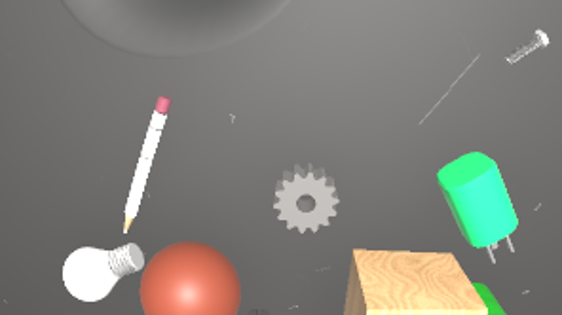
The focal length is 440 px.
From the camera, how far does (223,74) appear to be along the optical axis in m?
0.228

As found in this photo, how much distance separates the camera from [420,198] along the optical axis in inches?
9.52

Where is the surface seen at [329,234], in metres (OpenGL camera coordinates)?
(0.028, -0.044, -0.250)

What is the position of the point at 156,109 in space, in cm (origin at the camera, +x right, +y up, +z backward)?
(-6.6, 2.6, -22.7)

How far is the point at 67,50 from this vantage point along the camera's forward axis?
0.745 feet

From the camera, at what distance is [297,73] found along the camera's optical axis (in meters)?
0.227

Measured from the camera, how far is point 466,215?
20.9 centimetres

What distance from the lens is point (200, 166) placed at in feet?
0.794

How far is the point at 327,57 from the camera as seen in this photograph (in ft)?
0.735

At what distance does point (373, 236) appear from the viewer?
0.817ft
